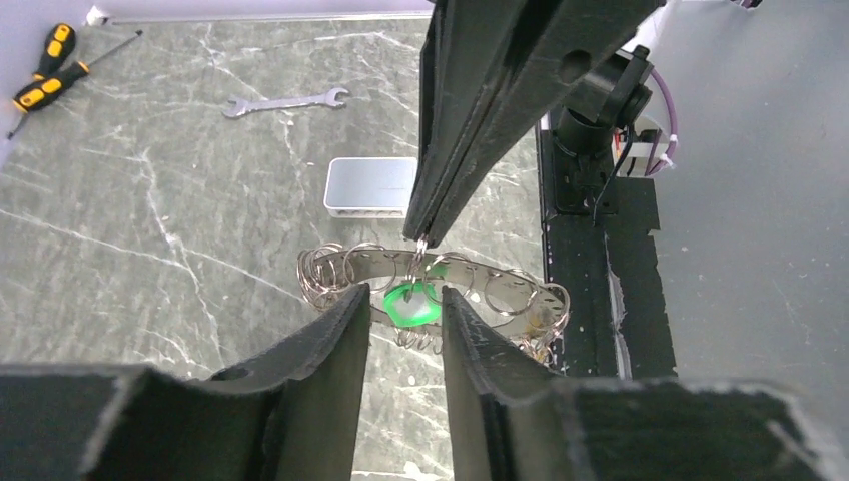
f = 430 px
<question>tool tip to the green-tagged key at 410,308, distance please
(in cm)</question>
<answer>~3.8 centimeters.</answer>
